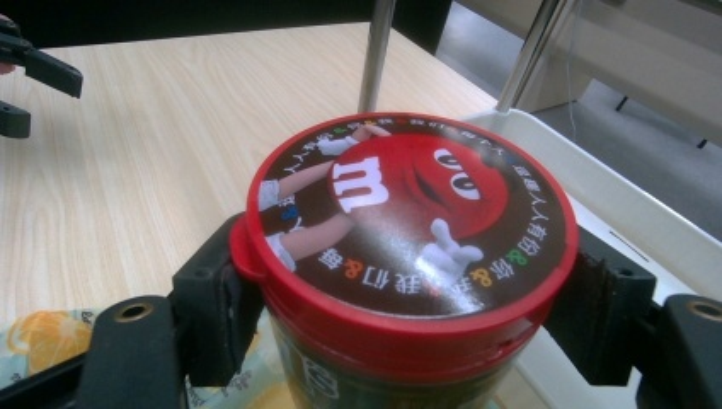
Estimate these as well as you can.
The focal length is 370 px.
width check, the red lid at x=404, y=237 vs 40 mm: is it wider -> yes
